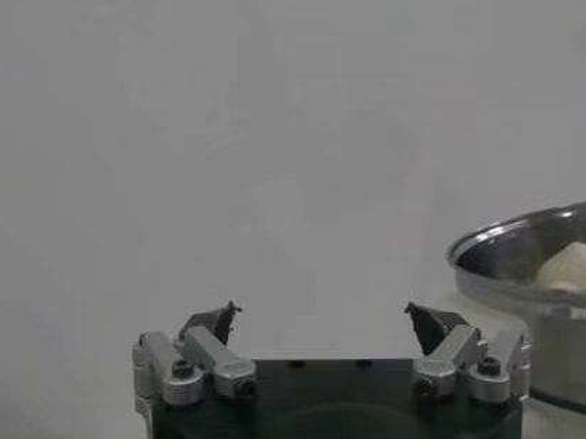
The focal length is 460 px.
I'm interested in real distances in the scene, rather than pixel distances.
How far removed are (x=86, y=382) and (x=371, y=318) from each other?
0.416 m

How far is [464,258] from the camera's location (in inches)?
16.07

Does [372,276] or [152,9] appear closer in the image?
[152,9]

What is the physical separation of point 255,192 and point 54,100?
0.937 ft

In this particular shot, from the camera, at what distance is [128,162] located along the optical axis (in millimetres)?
617

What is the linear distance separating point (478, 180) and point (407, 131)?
0.129 meters

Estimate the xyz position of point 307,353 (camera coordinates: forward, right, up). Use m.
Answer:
(0.685, 0.022, -0.197)

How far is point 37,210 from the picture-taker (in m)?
0.614

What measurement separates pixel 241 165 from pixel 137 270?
204 millimetres

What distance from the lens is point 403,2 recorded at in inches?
24.25

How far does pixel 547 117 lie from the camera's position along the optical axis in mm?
660

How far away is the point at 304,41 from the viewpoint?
614 mm

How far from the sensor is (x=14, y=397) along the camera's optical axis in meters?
0.651

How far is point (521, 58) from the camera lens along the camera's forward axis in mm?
643

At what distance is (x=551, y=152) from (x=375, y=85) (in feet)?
0.927

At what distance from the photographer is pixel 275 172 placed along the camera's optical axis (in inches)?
25.12

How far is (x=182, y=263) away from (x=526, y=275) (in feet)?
1.407

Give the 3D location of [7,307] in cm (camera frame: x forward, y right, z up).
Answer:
(63.0, -38.6, -11.9)

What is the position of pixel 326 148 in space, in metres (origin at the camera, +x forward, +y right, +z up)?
(0.639, 0.046, 0.098)
